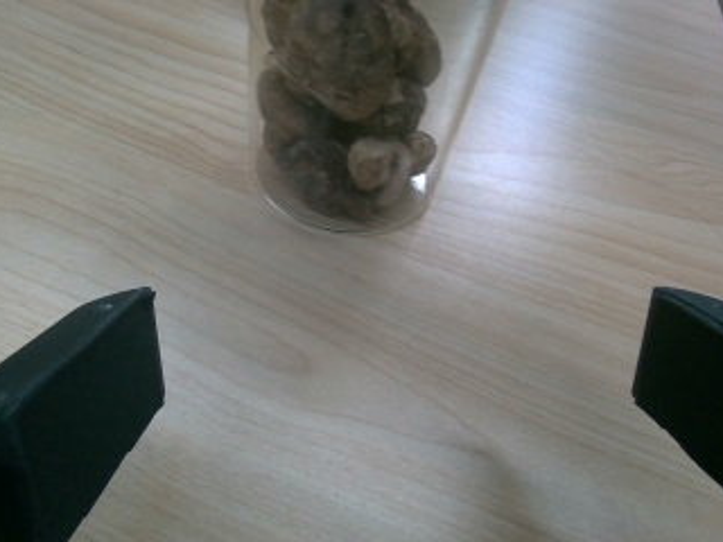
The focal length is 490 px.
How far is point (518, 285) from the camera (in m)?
0.152
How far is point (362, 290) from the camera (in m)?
0.141
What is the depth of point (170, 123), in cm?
17.4
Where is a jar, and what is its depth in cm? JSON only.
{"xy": [364, 64], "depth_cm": 11.3}
